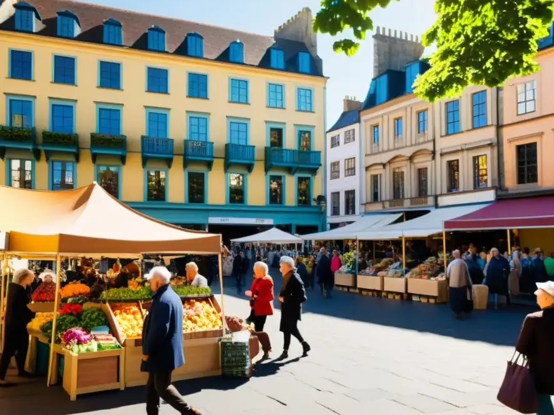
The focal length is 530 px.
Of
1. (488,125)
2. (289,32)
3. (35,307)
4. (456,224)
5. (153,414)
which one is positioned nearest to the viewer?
(153,414)

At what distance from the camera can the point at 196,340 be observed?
7.83 m

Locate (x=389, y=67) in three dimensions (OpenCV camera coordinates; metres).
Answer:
(7.48, -9.33, 35.26)

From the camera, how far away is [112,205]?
8764 mm

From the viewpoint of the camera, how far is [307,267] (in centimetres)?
2437

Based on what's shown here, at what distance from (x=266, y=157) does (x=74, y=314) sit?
2508 cm

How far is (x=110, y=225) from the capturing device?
26.0ft

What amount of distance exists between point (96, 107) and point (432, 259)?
19.9m

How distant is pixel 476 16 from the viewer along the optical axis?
680 cm

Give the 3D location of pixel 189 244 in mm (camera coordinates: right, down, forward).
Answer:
(-1301, 545, 7943)

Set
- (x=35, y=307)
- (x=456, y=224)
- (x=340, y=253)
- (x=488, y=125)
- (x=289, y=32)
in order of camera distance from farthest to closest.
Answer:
(x=289, y=32) > (x=340, y=253) > (x=488, y=125) > (x=456, y=224) > (x=35, y=307)

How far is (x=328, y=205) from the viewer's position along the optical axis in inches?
1653

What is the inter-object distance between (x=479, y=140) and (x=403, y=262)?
10.2 meters

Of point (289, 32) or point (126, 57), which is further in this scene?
point (289, 32)

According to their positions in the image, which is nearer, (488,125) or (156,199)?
(488,125)

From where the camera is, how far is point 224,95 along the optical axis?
32214 mm

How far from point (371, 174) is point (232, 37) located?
12.8 m

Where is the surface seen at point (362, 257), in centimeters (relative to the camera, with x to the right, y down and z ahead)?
(381, 224, 2357)

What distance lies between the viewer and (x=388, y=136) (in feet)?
106

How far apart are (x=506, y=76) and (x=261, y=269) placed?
187 inches

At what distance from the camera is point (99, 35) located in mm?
30043

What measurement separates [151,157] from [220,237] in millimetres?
22824

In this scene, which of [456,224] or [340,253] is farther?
[340,253]
